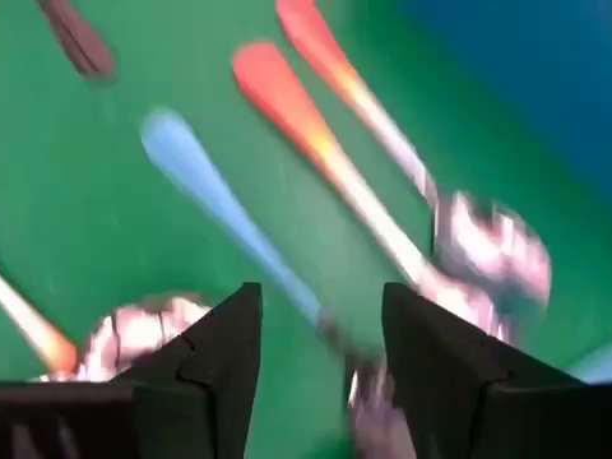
The distance from the camera to the spot at (555, 221) comes out to 21.2 centimeters.
The distance from the camera to the blue-handled spoon at (230, 223) comes out to 17.9 centimeters.
The distance from the camera to the spot at (427, 32) comes out to 19.9 centimeters.
